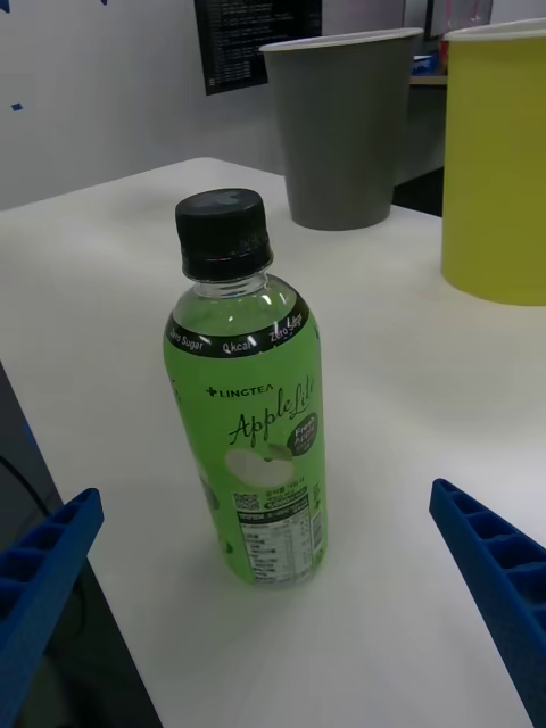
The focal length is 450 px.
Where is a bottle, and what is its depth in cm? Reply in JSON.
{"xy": [251, 397], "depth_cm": 16.0}
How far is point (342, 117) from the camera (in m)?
0.550
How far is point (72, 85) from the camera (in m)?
1.573
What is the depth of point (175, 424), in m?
0.361
